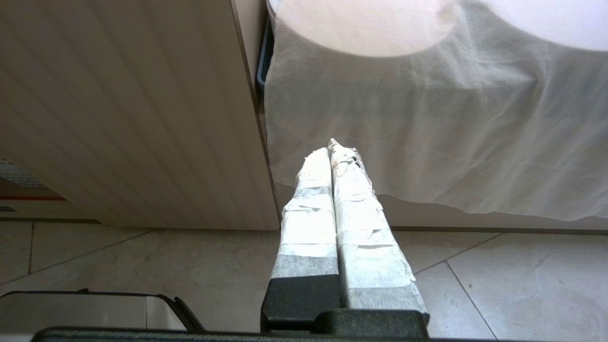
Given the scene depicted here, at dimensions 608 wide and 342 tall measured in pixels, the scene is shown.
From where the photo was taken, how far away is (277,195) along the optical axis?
1.828ft

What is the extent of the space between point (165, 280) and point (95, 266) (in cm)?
17.9

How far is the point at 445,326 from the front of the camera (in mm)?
618

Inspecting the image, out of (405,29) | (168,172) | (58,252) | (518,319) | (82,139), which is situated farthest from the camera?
(58,252)

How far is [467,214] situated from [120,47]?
0.637 m

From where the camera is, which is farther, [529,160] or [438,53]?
[529,160]

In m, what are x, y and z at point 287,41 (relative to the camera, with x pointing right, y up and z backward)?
(-0.020, 0.151, -0.342)

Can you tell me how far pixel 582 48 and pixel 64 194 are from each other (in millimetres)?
819

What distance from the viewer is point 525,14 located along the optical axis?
35.5 cm

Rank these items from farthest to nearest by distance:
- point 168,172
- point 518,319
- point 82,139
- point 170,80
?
point 518,319
point 168,172
point 82,139
point 170,80

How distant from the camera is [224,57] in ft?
0.968

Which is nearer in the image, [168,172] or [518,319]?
[168,172]

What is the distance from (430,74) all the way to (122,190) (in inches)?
21.10

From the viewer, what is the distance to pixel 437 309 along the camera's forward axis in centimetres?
63.7

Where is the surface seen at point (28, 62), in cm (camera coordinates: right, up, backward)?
(-27.9, 11.2, -30.1)

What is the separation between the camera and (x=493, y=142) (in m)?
0.406

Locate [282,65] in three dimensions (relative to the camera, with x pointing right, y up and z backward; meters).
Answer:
(-0.025, 0.123, -0.343)

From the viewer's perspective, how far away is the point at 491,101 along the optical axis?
35.5 cm

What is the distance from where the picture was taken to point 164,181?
0.514m

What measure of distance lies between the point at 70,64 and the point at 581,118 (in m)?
0.588

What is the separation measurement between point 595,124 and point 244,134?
1.470ft

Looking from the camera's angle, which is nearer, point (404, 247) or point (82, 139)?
point (82, 139)

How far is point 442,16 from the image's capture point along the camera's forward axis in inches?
14.40
